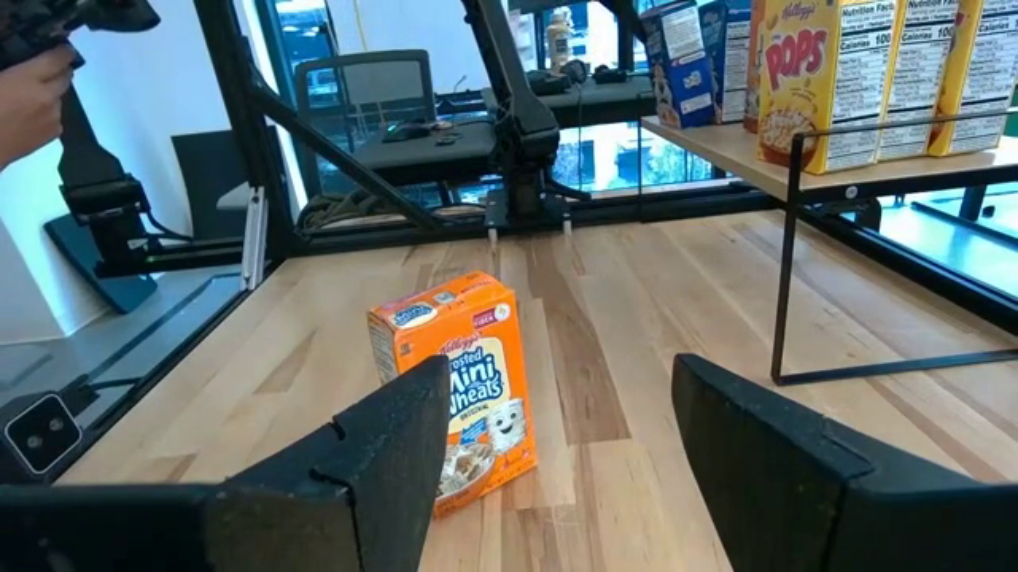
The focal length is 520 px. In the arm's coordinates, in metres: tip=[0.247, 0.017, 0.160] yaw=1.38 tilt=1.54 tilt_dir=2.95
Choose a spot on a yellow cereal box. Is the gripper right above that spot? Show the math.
Yellow cereal box: pixel (829, 37)
Going straight down, the gripper lands: below the image
Error right in the image ≈ 0.183 m
Error up in the image ≈ 0.250 m
Image right, in the arm's axes = (cos(yaw), sin(yaw)) = (cos(1.38), sin(1.38)) = (0.190, 0.982)
Image up, in the arm's axes = (-sin(yaw), cos(yaw)) = (-0.982, 0.190)
Move = error right × image right + error up × image up = 0.183 × (0.190, 0.982) + 0.250 × (-0.982, 0.190) = (-0.211, 0.227) m
Target = tip + move = (0.247, 0.017) + (-0.211, 0.227) = (0.036, 0.244) m
Distance to move = √((-0.211)² + 0.227²) = 0.310 m
Lined up (within 0.02 m)? 0.310 ≥ 0.02, so no
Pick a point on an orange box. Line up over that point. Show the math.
Orange box: pixel (454, 323)
Going straight down, the gripper lands: below the image
Error right in the image ≈ -0.051 m
Error up in the image ≈ 0.148 m
Image right, in the arm's axes = (cos(yaw), sin(yaw)) = (cos(1.38), sin(1.38)) = (0.190, 0.982)
Image up, in the arm's axes = (-sin(yaw), cos(yaw)) = (-0.982, 0.190)
Move = error right × image right + error up × image up = -0.051 × (0.190, 0.982) + 0.148 × (-0.982, 0.190) = (-0.155, -0.022) m
Target = tip + move = (0.247, 0.017) + (-0.155, -0.022) = (0.092, -0.005) m
Distance to move = √((-0.155)² + (-0.022)²) = 0.157 m
Lined up already (within 0.02 m)? 0.157 ≥ 0.02, so no
